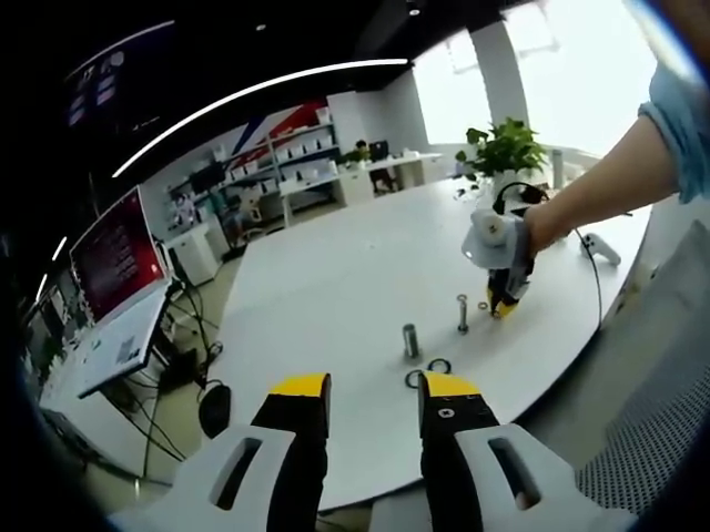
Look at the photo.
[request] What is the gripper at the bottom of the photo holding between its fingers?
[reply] Nothing
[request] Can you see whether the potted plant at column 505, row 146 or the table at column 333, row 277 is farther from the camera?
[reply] The potted plant.
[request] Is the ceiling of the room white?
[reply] No, the ceiling is black.
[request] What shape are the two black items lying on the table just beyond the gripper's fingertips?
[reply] Rings
